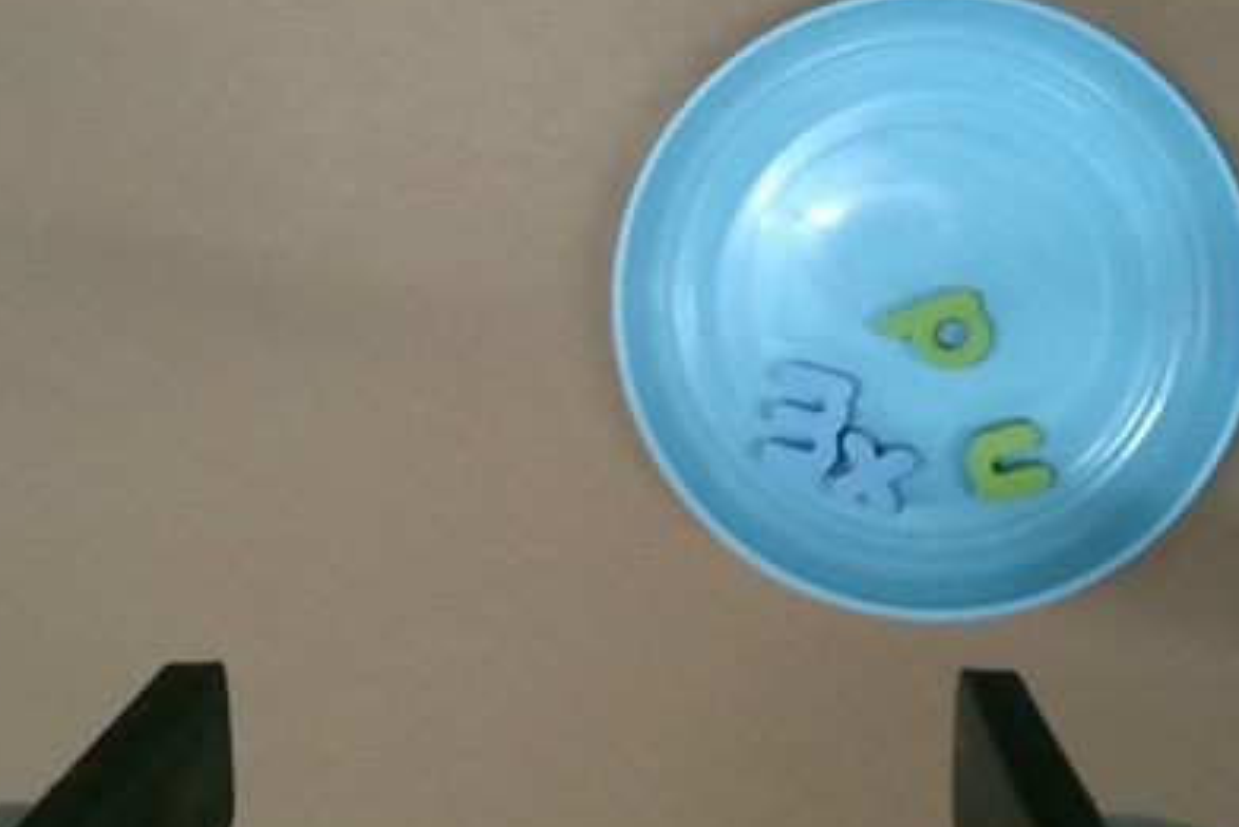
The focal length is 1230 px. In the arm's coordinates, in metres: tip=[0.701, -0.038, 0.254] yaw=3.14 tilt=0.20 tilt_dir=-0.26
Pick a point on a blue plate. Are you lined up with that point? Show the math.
Blue plate: pixel (936, 251)
Spot straight below the gripper: (786, 430)
Gap right in the picture ~ 0.050 m
Gap up in the picture ~ 0.058 m
Picture right, in the arm's axes = (cos(yaw), sin(yaw)) = (cos(3.14), sin(3.14)) = (-1.000, 0.002)
Picture up, in the arm's axes = (-sin(yaw), cos(yaw)) = (-0.002, -1.000)
Move = gap right * picture right + gap up * picture up = 0.050 * (-1.000, 0.002) + 0.058 * (-0.002, -1.000) = (-0.050, -0.058) m
Goal = tip + move = (0.701, -0.038) + (-0.050, -0.058) = (0.651, -0.096) m
Length of the move = sqrt((-0.050)**2 + (-0.058)**2) = 0.077 m
Lined up (within 0.02 m)? 0.077 >= 0.02, so no
